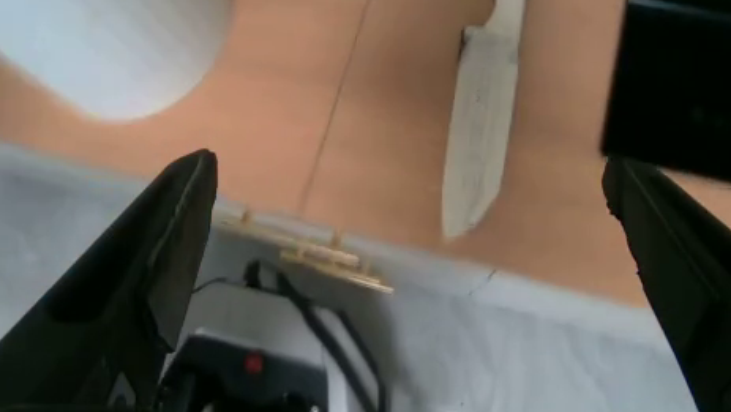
Estimate how far from the lens the point at <594, 48> is. I need it in centimeters. Leave out the unit. -> 38.5
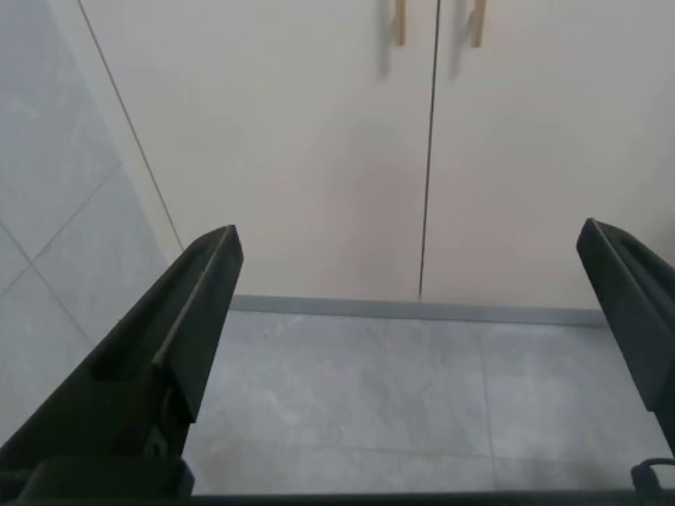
Estimate how far from the lens the point at <83, 35> is. I need it in centimeters. Leave out the unit. -> 54.0
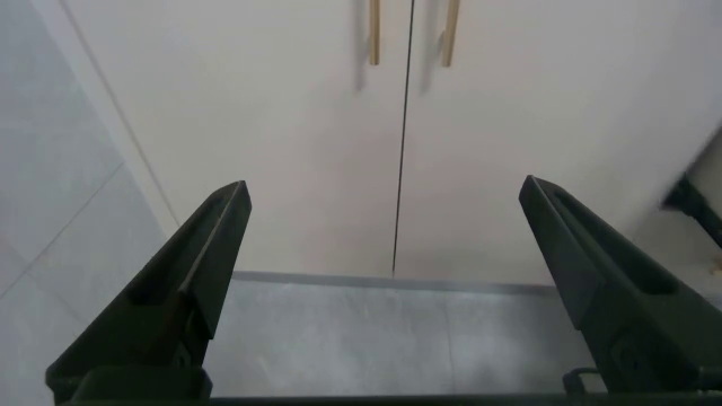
Estimate how far from the lens the point at <335, 354> is. I need it in centimeters. Leave out the unit. -> 74.4
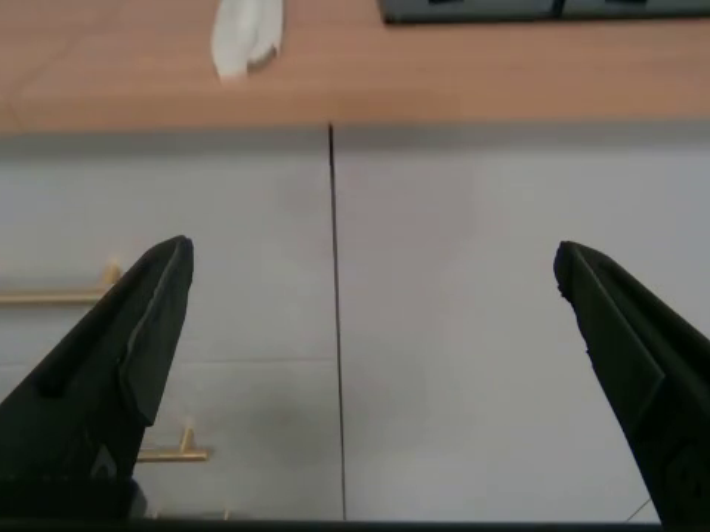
Estimate how far from the lens the point at <178, 198> is. I need it in centimeters. Leave out the unit. -> 28.9
